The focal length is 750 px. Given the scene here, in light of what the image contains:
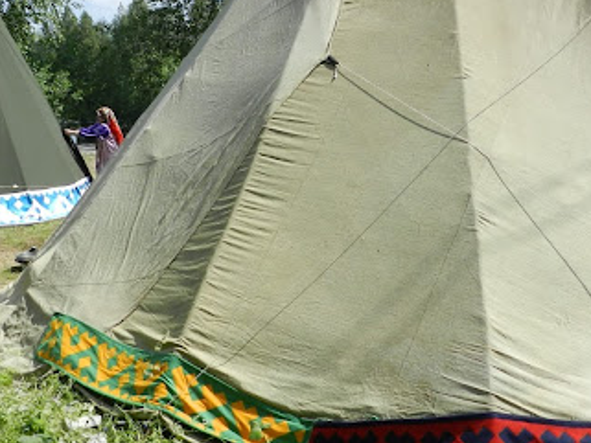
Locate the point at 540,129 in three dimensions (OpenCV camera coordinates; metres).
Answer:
(1.19, -0.46, 3.85)

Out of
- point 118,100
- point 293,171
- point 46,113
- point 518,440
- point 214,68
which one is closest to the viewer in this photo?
point 518,440

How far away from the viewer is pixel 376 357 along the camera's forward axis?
3.40 m

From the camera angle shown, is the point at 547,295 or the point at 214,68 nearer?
the point at 547,295

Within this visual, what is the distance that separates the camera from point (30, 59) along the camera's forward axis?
1772 cm

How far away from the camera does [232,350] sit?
3.55m

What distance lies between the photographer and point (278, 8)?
4393 mm

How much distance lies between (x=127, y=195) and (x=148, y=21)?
1808cm

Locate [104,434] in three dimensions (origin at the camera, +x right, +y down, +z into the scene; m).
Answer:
(-0.86, 0.95, 3.36)

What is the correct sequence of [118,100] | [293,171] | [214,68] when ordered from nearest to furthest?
[293,171] < [214,68] < [118,100]

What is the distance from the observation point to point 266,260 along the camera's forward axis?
3662 millimetres

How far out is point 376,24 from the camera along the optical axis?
4.05 metres

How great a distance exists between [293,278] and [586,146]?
5.22 ft

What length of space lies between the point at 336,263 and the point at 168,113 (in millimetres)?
1605

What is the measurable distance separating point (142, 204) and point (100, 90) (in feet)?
105

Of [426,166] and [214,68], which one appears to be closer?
[426,166]

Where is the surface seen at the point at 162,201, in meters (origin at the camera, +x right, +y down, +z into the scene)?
(-0.74, -0.11, 4.14)

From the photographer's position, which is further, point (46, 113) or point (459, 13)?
point (46, 113)

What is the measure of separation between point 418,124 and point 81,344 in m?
2.04

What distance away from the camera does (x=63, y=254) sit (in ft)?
14.2

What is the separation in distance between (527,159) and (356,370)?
1.31 metres

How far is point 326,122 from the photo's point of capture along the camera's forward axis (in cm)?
387

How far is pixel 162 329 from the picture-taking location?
3.66 metres
